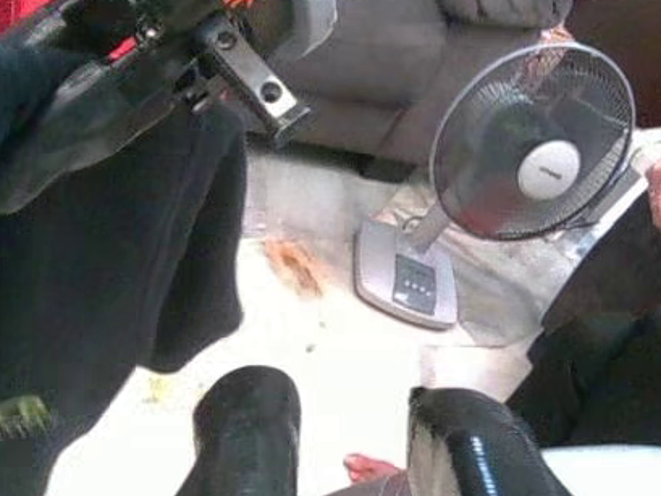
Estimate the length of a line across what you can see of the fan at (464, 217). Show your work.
Physical span ≈ 55.7 cm
Edges: (382, 309), (609, 59)
Span in the image = √((609 - 382)² + (309 - 59)²) = 338 px
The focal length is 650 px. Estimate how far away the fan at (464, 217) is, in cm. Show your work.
Distance from the camera = focal length × physical span / span in the image = 650 × 55.7 / 338 = 107.1 cm
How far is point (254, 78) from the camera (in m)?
0.187
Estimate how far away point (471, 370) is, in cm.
126.9
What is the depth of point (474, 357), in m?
1.297
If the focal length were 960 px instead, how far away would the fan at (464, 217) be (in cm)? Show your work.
Distance from the camera = focal length × physical span / span in the image = 960 × 55.7 / 338 = 158.2 cm
